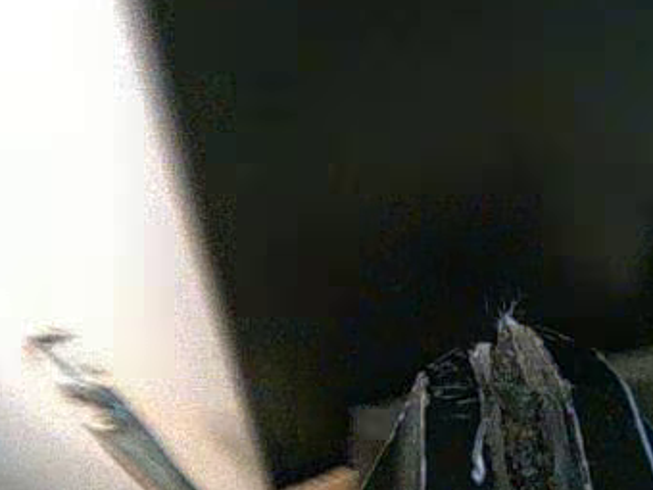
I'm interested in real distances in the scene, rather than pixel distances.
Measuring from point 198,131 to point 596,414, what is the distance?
250 millimetres

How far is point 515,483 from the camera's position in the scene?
0.07m

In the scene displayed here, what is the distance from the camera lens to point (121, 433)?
0.34 metres

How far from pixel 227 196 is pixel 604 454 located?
27.0 cm

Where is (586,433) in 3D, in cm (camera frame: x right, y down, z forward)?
(2.5, 1.8, 7.3)

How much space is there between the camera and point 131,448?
35.0 cm

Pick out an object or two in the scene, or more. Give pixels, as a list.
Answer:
- thin metal rod [162, 469]

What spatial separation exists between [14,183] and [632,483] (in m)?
0.40

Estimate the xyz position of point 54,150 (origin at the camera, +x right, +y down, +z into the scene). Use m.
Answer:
(-0.134, -0.046, 0.416)

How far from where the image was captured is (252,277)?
1.185ft

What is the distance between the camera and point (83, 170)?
1.397 ft

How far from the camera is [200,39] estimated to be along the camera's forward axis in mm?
285

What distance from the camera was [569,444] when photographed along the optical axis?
7.2 centimetres

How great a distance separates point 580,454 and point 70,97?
0.37 metres

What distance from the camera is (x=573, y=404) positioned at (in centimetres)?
7.7
